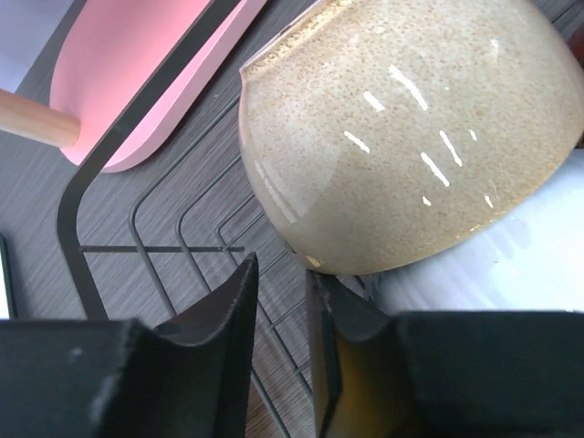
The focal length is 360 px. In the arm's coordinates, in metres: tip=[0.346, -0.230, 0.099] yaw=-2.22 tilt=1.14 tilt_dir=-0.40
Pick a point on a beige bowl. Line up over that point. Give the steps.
Beige bowl: pixel (400, 122)
Spot straight below the gripper: (347, 274)
Offset right in the picture: about 0.058 m
Offset up in the picture: about 0.030 m
Picture right, in the arm's axes = (cos(yaw), sin(yaw)) = (cos(-2.22), sin(-2.22)) = (-0.605, -0.797)
Picture up, in the arm's axes = (-sin(yaw), cos(yaw)) = (0.797, -0.605)
Move = offset right * picture right + offset up * picture up = 0.058 * (-0.605, -0.797) + 0.030 * (0.797, -0.605) = (-0.011, -0.064) m
Goal = tip + move = (0.346, -0.230) + (-0.011, -0.064) = (0.335, -0.294) m
Length of the move = sqrt((-0.011)^2 + (-0.064)^2) = 0.065 m
Lined up before the move (within 0.02 m)? 0.065 >= 0.02, so no
